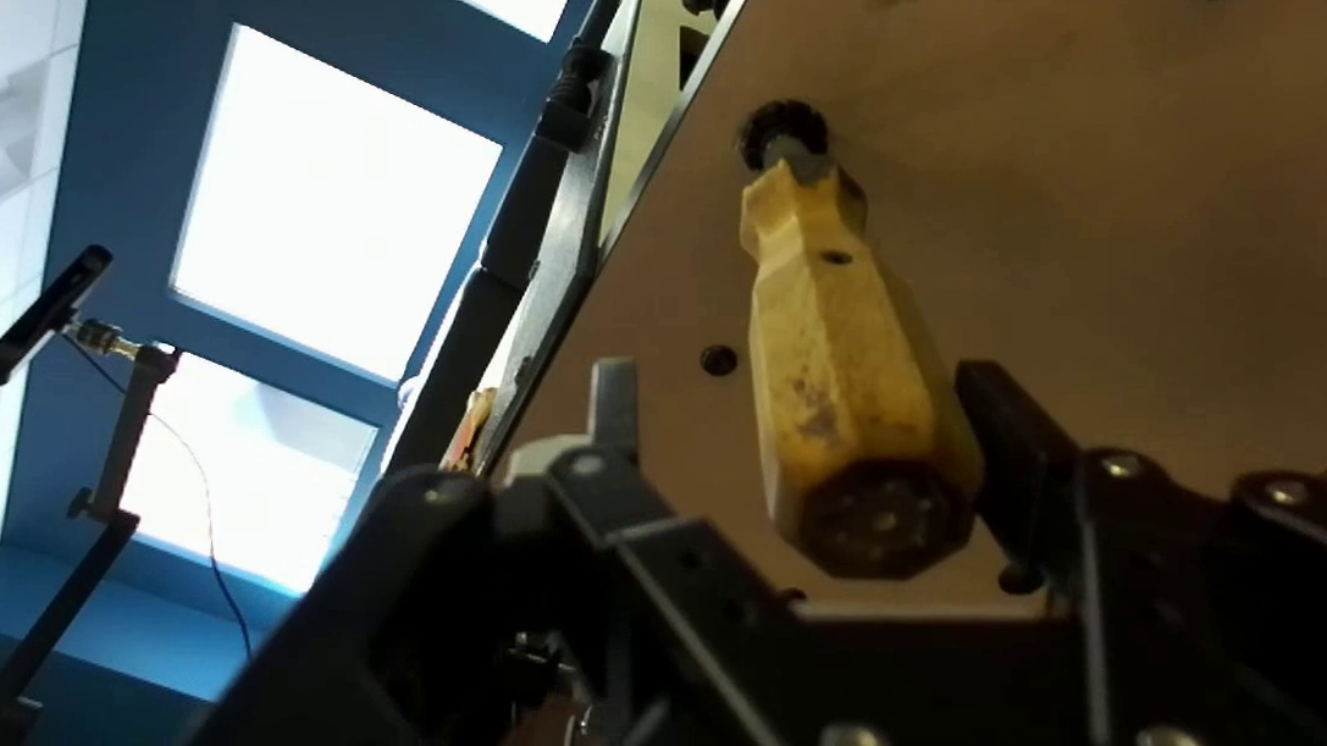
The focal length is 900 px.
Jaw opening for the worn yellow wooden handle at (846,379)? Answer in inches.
1.3in
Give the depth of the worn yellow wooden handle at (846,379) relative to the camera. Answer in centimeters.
15.0cm
